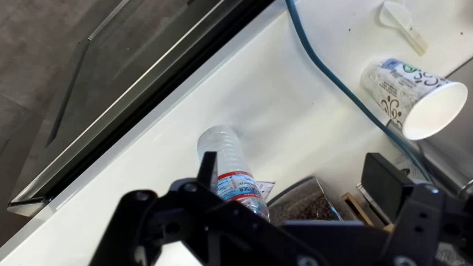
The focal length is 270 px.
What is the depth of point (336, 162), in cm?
54.1
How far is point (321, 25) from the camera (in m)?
0.335
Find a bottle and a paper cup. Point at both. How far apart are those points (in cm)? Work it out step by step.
Bottle: pixel (234, 187), depth ~ 31.2 cm
Paper cup: pixel (421, 99), depth ~ 32.8 cm
Difference in the image plane ~ 24.8 cm
Depth difference = 32.8 - 31.2 = 1.6 cm
Straight-line distance = sqrt(difference in the image plane**2 + depth difference**2) = sqrt(24.8**2 + 1.6**2) = 24.9 cm
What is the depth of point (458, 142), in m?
0.423
